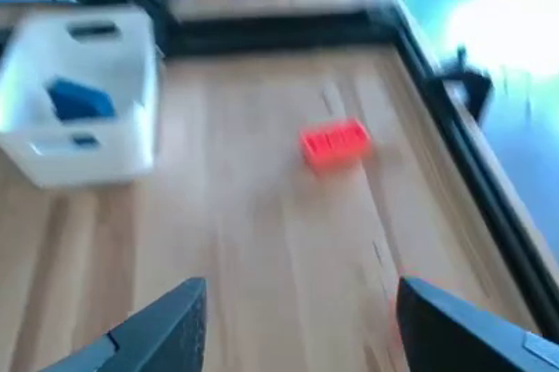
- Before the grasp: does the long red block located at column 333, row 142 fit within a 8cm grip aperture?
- yes
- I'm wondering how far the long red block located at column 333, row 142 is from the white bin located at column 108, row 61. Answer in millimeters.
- 298mm
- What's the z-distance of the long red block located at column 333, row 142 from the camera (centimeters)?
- 45.5cm
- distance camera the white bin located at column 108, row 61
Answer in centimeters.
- 54.2cm
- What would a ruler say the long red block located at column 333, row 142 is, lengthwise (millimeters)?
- 70mm
